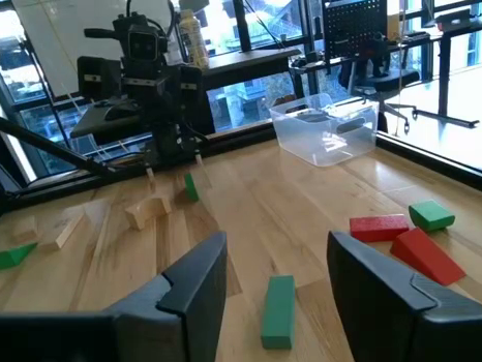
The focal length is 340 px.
Does reaching the red block near (x=414, y=248) mean moving the hand left or right? Right
In image space from the wrist cam, does the gripper go up or down toward the red block near (x=414, y=248)? Down
how far from the green block near (x=278, y=310) are the gripper tips right now 0.207 metres
Approach-axis distance from fingertips to the red block near (x=414, y=248), please. 0.189 metres
